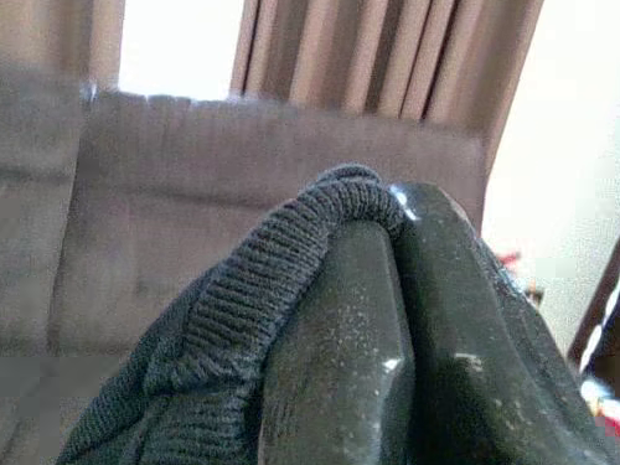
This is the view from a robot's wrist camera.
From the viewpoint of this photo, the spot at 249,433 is 6.5 centimeters away.
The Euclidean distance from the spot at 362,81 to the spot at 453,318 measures 115.2 centimeters.
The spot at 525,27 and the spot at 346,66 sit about 43.4 centimeters from each other.
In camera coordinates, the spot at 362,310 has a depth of 6.1 centimeters.
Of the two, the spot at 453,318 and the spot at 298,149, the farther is the spot at 298,149.
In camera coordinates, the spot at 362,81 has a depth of 115.0 centimeters.
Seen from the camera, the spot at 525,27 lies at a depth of 117.3 centimeters.
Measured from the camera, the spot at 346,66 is 115.5 centimeters away.
